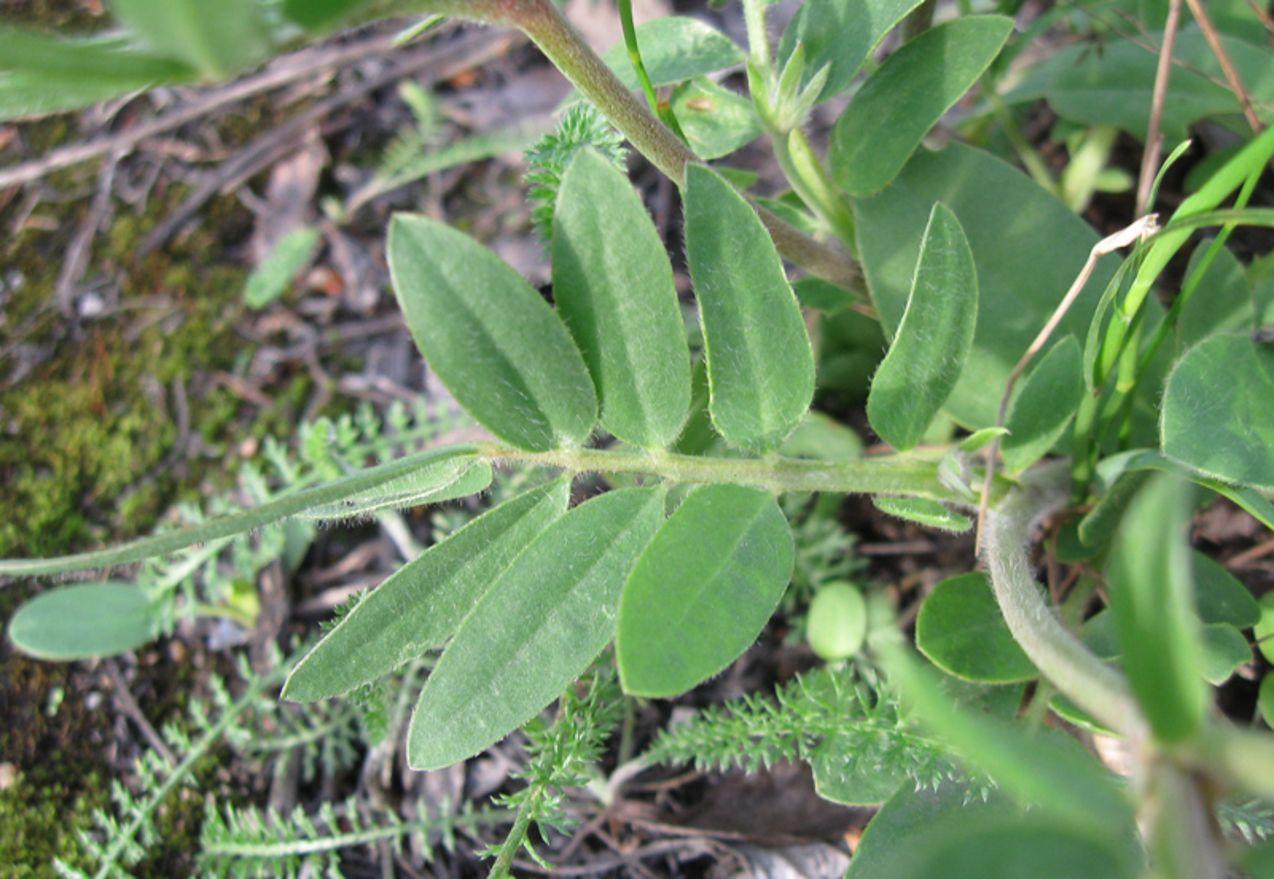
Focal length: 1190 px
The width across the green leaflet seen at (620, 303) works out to 0.4 in.
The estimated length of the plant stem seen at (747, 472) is 1.8 in.
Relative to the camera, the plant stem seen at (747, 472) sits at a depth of 4.4 in.
